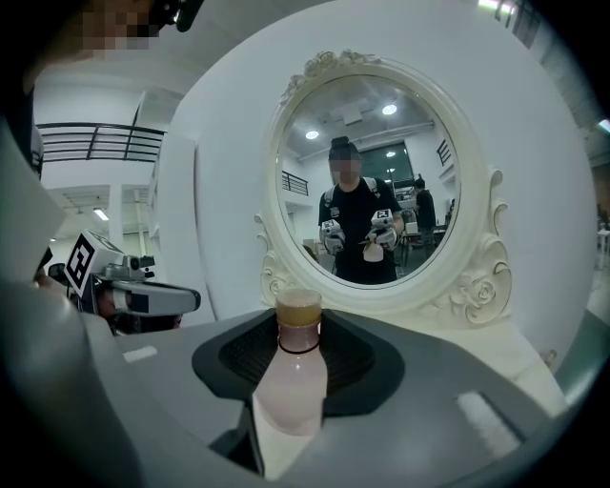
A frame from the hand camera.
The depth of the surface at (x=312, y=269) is 37.2cm.
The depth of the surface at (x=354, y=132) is 29.7cm.
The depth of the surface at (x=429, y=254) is 24.6cm.
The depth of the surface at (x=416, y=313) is 23.6cm.
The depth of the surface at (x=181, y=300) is 12.5cm.
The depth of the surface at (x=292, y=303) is 8.7cm.
